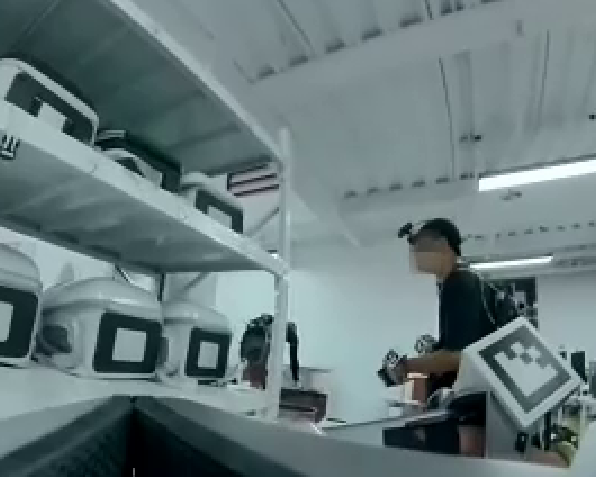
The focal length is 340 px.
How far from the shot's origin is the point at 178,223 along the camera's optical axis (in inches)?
28.40

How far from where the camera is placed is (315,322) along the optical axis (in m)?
5.020

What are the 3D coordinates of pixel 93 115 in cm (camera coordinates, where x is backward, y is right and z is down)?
(-67.2, -46.0, -30.5)

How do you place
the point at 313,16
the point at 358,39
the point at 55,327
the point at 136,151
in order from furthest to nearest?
the point at 358,39
the point at 313,16
the point at 136,151
the point at 55,327

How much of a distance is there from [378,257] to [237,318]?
7.360 feet

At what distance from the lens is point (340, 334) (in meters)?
4.887

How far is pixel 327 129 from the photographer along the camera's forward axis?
294.0cm

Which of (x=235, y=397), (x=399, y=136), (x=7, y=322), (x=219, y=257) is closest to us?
(x=7, y=322)

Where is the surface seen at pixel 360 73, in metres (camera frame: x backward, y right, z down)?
(-2.125, 0.442, -0.994)

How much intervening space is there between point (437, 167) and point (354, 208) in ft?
3.244

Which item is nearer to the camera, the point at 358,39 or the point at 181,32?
the point at 181,32

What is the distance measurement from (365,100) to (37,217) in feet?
7.962

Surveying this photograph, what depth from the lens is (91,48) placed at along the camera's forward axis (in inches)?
27.60

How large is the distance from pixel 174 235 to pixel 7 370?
0.557m

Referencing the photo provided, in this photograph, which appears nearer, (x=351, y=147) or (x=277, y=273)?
(x=277, y=273)

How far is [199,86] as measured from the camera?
88.8cm

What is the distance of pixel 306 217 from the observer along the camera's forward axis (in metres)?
4.465

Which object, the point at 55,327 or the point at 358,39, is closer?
the point at 55,327

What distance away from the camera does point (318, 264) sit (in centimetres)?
526.4

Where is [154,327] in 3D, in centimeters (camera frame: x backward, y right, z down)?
(-84.1, -36.8, 24.7)

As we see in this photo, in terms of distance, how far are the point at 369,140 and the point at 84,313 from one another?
2.892 meters

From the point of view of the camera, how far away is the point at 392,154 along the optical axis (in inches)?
130.36

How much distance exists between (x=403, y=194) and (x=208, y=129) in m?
3.141
